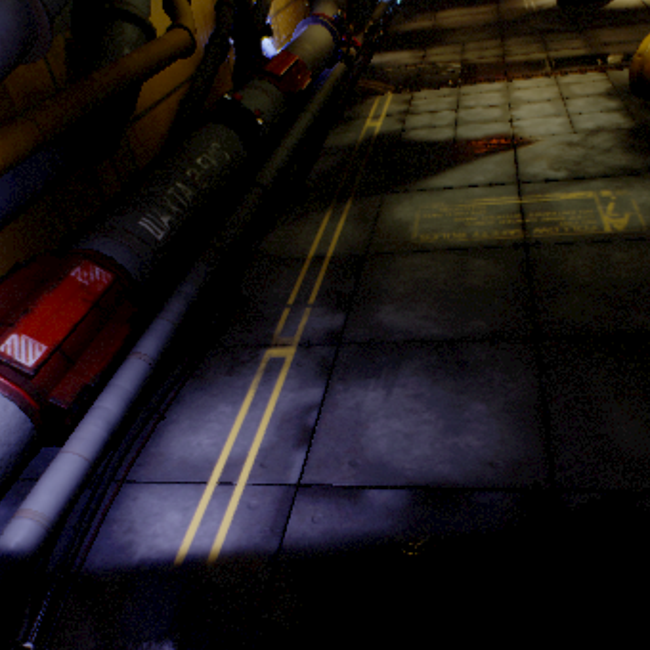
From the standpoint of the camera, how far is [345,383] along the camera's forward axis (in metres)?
4.44

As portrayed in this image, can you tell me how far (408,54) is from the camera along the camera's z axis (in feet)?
43.2

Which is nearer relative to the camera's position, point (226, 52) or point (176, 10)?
point (176, 10)

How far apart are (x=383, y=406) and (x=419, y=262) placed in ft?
6.69

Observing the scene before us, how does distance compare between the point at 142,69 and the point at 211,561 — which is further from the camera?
the point at 142,69

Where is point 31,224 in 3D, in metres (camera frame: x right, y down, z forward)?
(-2.69, -0.86, 6.07)

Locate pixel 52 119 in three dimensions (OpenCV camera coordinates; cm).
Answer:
(-192, -140, 479)

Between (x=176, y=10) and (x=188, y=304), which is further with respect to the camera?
(x=176, y=10)

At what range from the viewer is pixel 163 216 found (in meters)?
5.98

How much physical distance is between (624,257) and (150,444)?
4177mm

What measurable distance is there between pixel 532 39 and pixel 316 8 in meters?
4.39

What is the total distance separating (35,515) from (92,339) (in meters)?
1.54

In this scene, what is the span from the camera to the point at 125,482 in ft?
13.0

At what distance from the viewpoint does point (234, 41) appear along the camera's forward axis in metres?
11.4

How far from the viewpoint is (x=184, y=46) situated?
694cm

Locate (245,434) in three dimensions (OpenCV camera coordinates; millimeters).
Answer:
(-526, 777, 4137)

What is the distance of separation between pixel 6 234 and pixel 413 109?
6.37m

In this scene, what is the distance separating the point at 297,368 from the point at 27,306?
192cm

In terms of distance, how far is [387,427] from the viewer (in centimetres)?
396

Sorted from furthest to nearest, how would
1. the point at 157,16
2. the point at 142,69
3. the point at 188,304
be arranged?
the point at 157,16
the point at 142,69
the point at 188,304

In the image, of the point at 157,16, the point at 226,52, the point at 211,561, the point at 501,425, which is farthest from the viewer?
the point at 226,52

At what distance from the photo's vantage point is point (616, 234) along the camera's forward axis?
5.63m

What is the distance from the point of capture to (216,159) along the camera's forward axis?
7222mm
